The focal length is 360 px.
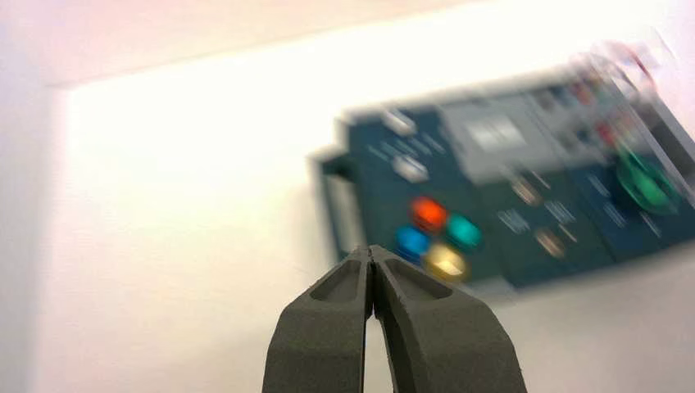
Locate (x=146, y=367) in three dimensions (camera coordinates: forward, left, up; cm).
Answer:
(36.2, 20.6, -17.5)

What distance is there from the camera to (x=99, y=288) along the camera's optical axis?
0.396m

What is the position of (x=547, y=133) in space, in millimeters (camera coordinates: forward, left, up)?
(376, -215, 69)

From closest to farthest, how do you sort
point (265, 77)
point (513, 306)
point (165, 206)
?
point (513, 306)
point (165, 206)
point (265, 77)

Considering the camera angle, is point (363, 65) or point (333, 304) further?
point (363, 65)

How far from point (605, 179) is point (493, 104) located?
0.442ft

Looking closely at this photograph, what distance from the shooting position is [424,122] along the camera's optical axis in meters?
0.383

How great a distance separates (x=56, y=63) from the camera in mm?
495

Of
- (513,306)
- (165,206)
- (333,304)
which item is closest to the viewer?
(333,304)

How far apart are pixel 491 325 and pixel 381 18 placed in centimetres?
57.6

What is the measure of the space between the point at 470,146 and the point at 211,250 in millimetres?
312

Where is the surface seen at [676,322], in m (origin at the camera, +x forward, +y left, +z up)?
(0.375, -0.352, -0.133)

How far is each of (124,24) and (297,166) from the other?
0.994ft

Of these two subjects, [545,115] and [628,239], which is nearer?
[628,239]

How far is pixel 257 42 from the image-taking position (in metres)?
0.542

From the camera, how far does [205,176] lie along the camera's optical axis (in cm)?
45.5

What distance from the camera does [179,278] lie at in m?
0.400

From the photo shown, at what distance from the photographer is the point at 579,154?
0.365 metres

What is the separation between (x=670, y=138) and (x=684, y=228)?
4.00 inches

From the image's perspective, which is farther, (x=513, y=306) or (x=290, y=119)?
(x=290, y=119)

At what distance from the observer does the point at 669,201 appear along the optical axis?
1.089 ft

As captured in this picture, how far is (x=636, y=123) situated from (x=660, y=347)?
0.780 ft

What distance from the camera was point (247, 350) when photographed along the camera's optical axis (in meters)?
0.369
